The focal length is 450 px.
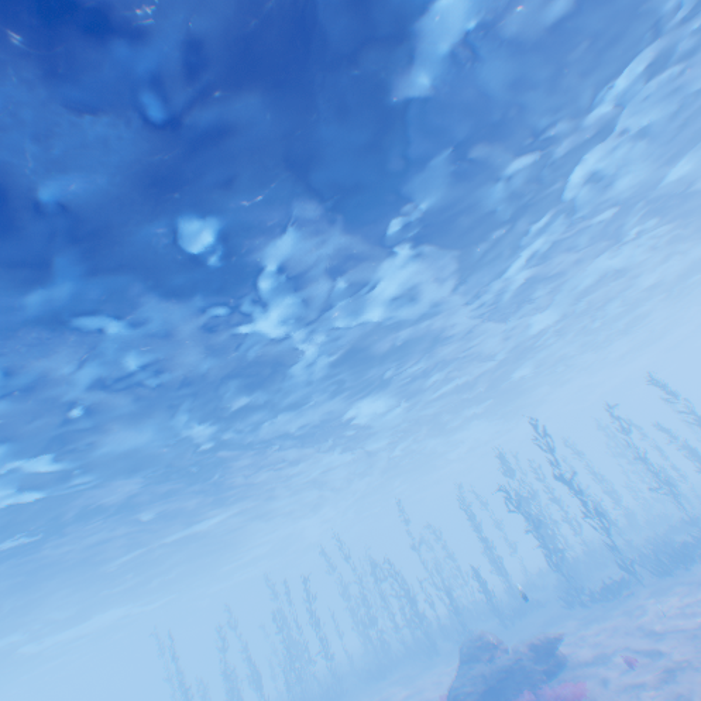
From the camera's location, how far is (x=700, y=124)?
16.9 m

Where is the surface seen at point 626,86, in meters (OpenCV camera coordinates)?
(7.74, -7.48, 13.11)

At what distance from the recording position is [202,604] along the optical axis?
237 ft

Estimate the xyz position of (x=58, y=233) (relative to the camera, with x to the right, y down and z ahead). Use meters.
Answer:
(-5.88, -2.36, 8.53)

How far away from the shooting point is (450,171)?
12581 millimetres

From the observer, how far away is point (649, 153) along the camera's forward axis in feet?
55.3

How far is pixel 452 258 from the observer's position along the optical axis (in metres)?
16.7

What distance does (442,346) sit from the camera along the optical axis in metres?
23.8

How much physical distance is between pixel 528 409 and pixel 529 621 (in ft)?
106

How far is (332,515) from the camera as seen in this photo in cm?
5470

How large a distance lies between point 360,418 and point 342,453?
6086 millimetres

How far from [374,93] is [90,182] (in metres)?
5.98

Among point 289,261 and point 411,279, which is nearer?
point 289,261

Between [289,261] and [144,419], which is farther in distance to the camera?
[144,419]

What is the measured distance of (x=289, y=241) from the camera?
39.0 ft

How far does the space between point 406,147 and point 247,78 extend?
457 centimetres

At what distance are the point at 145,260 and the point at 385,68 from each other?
666 centimetres

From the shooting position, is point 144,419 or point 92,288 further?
point 144,419

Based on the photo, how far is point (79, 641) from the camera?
1969 inches

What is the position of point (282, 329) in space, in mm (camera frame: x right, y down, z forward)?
(-2381, -755, 15356)

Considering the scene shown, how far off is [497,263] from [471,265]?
148 cm

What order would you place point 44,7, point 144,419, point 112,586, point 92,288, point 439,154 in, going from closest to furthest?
1. point 44,7
2. point 92,288
3. point 439,154
4. point 144,419
5. point 112,586

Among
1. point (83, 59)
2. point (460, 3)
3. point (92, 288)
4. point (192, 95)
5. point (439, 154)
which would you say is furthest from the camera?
point (439, 154)
